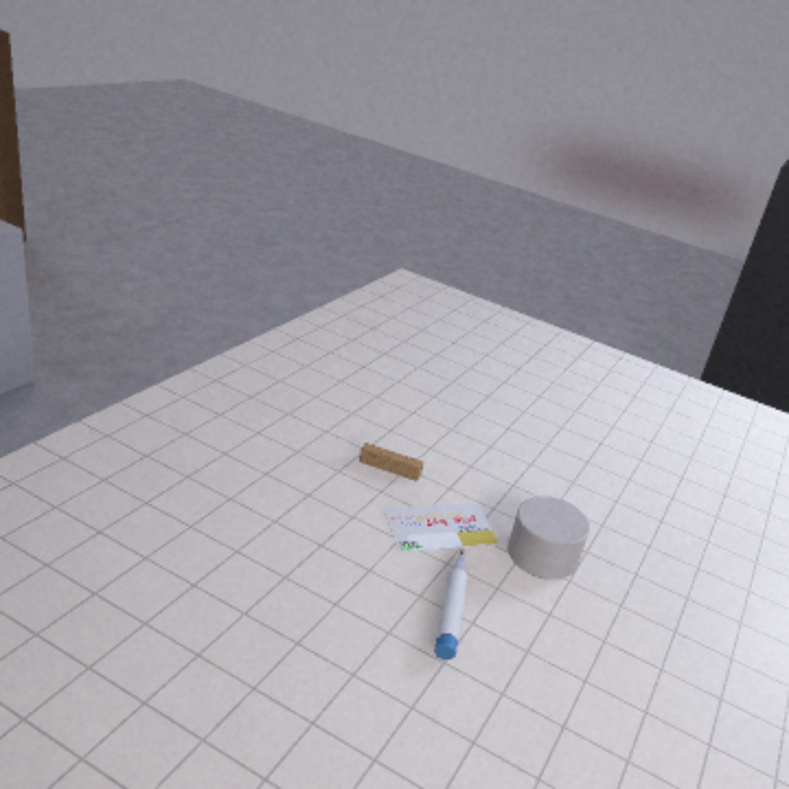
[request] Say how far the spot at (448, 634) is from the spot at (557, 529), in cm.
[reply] 13.3
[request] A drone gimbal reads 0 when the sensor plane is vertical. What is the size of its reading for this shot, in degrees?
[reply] 30
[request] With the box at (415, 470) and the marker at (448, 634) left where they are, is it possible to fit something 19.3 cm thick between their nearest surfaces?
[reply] No
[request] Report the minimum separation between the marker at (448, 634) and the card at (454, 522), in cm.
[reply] 1.2
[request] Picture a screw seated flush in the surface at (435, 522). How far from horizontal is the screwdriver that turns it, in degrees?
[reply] 90
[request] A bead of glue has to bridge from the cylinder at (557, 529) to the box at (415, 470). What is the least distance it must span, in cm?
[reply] 10.2
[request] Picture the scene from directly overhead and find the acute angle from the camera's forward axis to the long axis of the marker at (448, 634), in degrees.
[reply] 6
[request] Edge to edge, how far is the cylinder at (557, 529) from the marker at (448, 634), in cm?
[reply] 4.1
